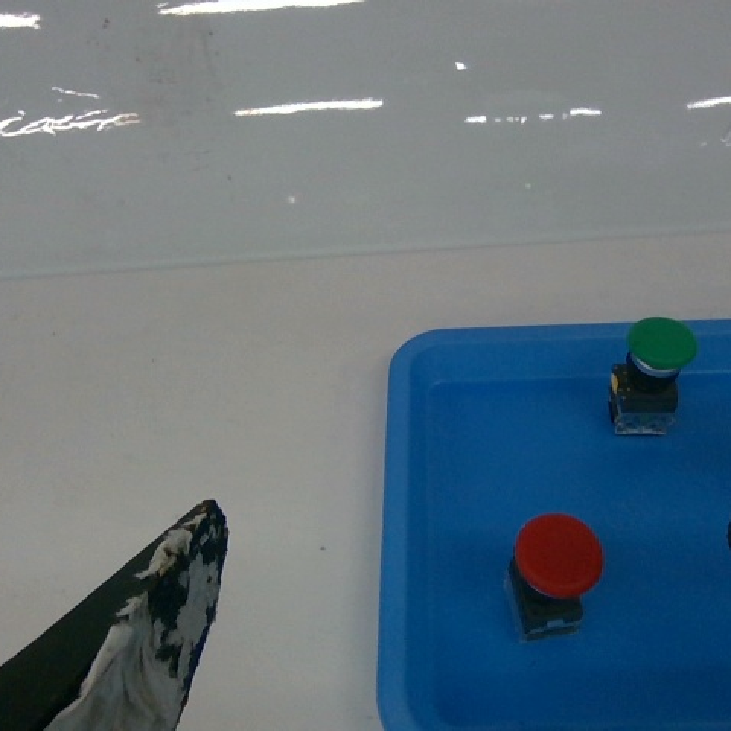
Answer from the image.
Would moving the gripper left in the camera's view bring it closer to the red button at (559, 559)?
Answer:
no
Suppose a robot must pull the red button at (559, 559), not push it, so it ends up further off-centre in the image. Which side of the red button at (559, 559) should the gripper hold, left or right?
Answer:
right
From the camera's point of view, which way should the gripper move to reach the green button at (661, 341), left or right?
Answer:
right
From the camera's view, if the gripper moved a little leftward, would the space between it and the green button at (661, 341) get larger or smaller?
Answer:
larger
